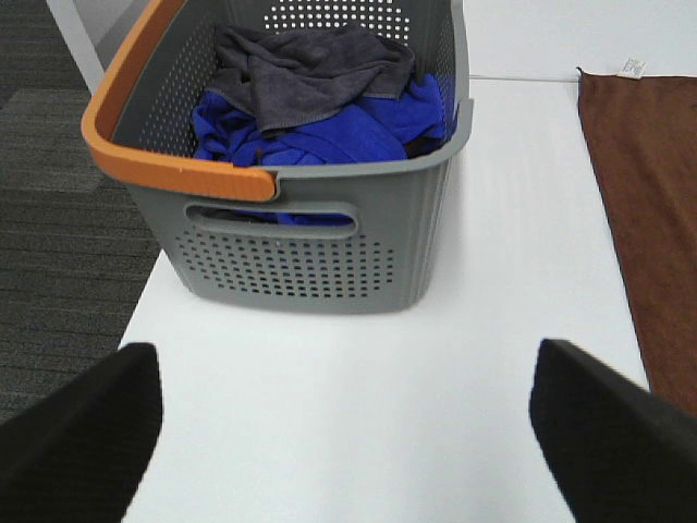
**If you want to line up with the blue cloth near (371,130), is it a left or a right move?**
Right

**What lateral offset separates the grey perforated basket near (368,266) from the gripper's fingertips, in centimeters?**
2.1 cm to the right

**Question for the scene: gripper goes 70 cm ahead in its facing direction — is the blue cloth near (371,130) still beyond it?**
No

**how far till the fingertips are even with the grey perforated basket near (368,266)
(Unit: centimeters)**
27.7 cm

